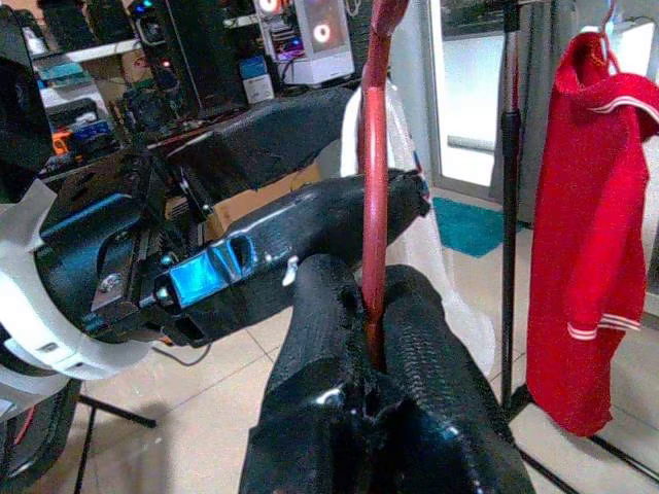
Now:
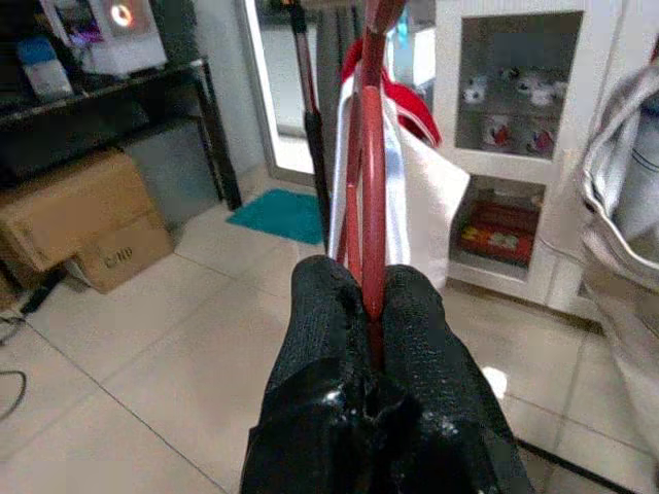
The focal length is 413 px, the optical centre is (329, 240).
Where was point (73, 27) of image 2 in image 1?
[281, 46]
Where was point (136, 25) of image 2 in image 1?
[333, 41]
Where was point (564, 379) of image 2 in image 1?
out of view
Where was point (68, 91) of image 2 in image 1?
[272, 99]
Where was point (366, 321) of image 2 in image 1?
on the gripper
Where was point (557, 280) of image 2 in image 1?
out of view
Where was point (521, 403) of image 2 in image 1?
out of view
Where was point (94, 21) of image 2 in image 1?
[298, 40]
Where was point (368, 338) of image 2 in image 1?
on the gripper
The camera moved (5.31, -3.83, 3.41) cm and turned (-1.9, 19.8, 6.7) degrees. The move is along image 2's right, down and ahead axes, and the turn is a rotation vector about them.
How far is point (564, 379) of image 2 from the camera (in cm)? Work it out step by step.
In image 1: out of view, so can't triangulate
Depth by eye ≈ 97.6 cm
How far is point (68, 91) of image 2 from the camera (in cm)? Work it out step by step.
In image 1: (272, 99)
Lens distortion: small
With the camera's turn undone = (272, 99) rotated by (1.9, -19.8, -6.7) degrees = (91, 82)
Disparity in x = 91 − 68 = 23 px
Pixels from centre = 91 − 329 = -238 px
Depth = (focal length × move right − pixels from centre × move ahead) / disparity = (413 × 5.31 − (-238) × 3.41) / 23 = (2193.03 − (-811.58)) / 23 = 3004.61 / 23 = 130.6 cm
